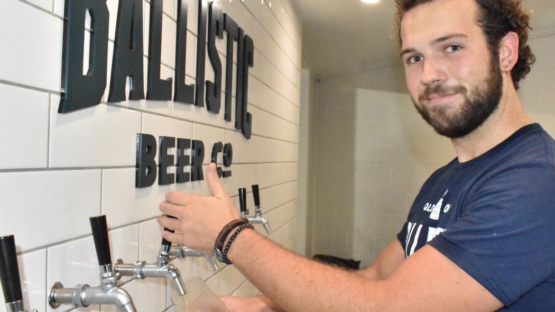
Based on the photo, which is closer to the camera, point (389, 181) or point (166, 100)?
point (166, 100)

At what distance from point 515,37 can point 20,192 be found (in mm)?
1214

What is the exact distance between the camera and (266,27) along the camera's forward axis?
2219 mm

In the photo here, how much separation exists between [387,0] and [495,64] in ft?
6.39

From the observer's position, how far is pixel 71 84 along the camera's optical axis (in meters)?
0.80

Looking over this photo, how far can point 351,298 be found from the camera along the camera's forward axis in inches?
33.3

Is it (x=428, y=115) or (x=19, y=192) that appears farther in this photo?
(x=428, y=115)

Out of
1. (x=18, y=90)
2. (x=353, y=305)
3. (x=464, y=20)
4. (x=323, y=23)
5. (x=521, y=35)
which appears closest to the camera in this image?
(x=18, y=90)

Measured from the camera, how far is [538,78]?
339cm

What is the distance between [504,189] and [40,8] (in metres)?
0.89

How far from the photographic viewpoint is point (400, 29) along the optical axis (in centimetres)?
132

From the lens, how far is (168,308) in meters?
1.25

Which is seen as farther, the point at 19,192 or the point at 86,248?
the point at 86,248

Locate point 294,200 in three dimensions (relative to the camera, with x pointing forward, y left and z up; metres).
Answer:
(2.99, -0.12, -0.30)

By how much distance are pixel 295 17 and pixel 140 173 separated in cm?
225

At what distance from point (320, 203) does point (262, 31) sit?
11.7 feet

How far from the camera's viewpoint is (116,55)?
3.07 feet

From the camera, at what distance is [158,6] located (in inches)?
42.6

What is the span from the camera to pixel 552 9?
2.89 m

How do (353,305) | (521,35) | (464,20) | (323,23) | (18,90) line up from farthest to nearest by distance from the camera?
(323,23)
(521,35)
(464,20)
(353,305)
(18,90)

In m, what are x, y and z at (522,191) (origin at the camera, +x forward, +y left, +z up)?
(0.82, -0.47, -0.07)

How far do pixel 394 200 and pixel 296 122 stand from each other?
2181 mm

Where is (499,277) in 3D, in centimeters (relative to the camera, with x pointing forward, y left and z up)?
(77, -40, -22)
